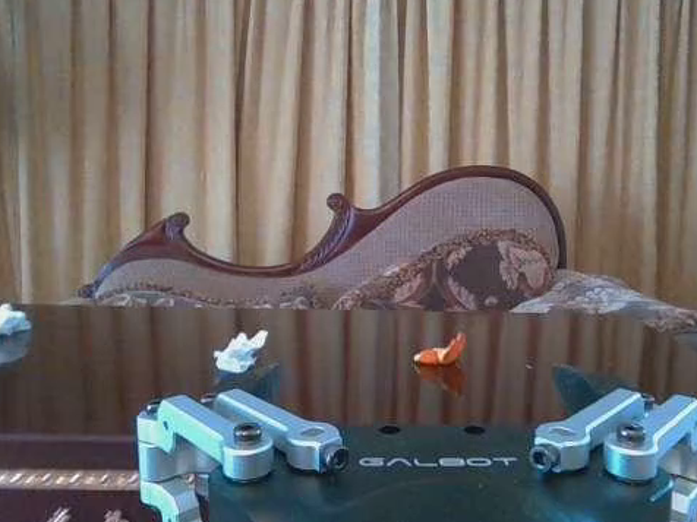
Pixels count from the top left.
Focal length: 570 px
Operator: In terms of distance to the camera, which is greater: the point at 546,127 or the point at 554,228?
Robot: The point at 546,127.
Operator: What's the distance from my viewpoint to the point at 62,230? Roughly is fine.
Robot: ~264 cm.
Operator: Check which of the point at 387,262 and the point at 25,196 is farther from the camera.
Robot: The point at 25,196.
Operator: Find the depth of the point at 163,263. Roughly is fine.
Robot: ~204 cm.
Operator: What's the camera depth reading for the point at 511,339? Roughly is fine.
Robot: ~68 cm.
Operator: How far apart are the point at 387,262 and the point at 546,127 in real space, point to point? Roughly is fine.
Robot: ~112 cm.
